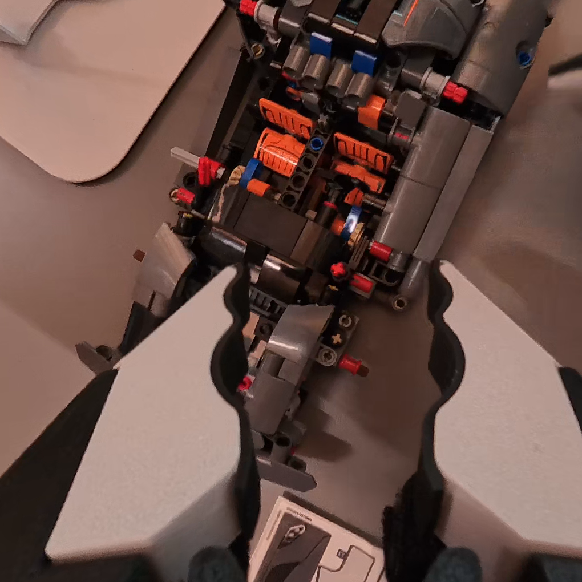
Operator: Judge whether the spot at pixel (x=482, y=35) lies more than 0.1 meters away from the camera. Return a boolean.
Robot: true
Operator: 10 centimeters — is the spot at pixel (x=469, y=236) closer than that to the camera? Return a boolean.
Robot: false
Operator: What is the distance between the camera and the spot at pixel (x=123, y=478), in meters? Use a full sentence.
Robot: Along the camera's viewing axis, the spot at pixel (x=123, y=478) is 0.072 meters out.
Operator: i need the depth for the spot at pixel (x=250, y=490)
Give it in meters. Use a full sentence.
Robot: The camera is separated from the spot at pixel (x=250, y=490) by 0.075 meters.
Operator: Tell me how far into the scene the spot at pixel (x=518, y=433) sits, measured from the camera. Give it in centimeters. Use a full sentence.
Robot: Seen from the camera, the spot at pixel (x=518, y=433) lies at a depth of 7.2 centimeters.
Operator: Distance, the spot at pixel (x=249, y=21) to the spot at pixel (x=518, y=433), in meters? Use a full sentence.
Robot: The spot at pixel (x=249, y=21) and the spot at pixel (x=518, y=433) sit about 0.177 meters from each other.
